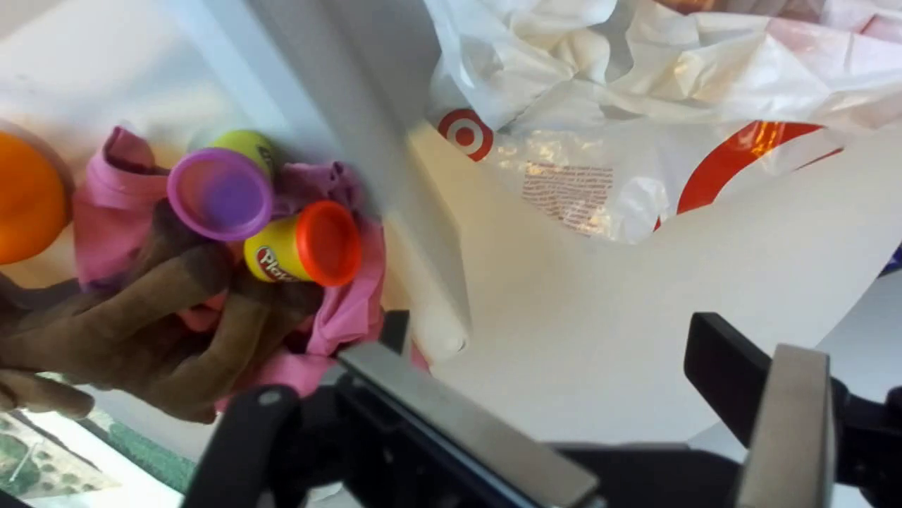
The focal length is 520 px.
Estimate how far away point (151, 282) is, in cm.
29.6
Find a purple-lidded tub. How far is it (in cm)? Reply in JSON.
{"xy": [232, 184], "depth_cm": 26.8}
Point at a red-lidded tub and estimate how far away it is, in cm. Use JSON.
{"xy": [303, 243], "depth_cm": 28.5}
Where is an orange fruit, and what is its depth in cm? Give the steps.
Location: (28, 201)
Edge pixels: (36, 146), (36, 255)
Span in the image = 255 - 146 = 109 px
Actual span ≈ 6.2 cm
Depth = focal length * actual span / span in the image = 520 * 6.2 / 109 = 29.6 cm
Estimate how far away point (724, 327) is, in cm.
14.8
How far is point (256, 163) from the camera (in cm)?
27.2
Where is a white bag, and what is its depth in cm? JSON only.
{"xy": [676, 78], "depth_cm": 27.8}
